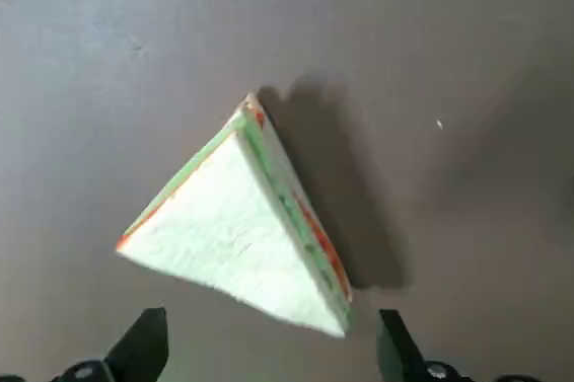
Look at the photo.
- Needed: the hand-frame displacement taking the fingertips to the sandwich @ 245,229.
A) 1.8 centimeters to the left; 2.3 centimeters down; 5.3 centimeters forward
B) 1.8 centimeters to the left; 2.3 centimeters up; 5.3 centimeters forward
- B)
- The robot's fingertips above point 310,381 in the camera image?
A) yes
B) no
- A)
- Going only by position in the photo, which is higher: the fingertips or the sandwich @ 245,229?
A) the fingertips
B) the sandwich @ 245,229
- B)
